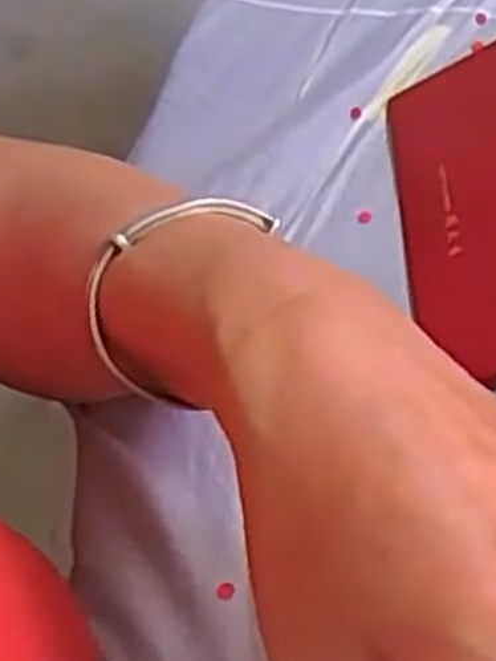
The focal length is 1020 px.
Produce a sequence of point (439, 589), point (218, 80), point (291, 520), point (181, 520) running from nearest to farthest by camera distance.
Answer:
1. point (439, 589)
2. point (291, 520)
3. point (181, 520)
4. point (218, 80)

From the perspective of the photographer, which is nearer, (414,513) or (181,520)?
(414,513)

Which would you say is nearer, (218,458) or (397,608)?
(397,608)

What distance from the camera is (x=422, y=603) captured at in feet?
0.63

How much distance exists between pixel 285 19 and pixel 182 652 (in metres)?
0.27

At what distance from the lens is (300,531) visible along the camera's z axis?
21.4cm

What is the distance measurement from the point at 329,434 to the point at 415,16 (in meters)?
0.28

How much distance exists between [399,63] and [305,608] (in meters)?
0.28

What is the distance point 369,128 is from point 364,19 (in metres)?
0.06

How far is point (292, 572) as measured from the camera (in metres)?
0.22

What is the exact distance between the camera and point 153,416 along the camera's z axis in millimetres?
362

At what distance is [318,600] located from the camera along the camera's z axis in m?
0.21

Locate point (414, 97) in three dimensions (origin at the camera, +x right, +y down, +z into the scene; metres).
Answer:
(0.069, -0.096, 0.411)

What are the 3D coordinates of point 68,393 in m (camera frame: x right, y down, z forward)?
(-0.060, 0.021, 0.360)

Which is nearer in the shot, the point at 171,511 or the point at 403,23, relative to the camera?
the point at 171,511

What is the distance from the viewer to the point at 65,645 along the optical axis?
0.955 ft

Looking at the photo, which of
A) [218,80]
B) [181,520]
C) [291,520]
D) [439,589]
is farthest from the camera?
[218,80]

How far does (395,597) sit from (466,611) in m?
0.01

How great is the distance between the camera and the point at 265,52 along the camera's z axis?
44.2 centimetres

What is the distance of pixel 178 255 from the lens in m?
0.27

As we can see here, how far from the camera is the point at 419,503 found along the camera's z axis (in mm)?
200

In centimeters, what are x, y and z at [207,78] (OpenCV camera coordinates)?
(-1.7, -10.9, 43.8)

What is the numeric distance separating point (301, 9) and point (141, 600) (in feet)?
0.87
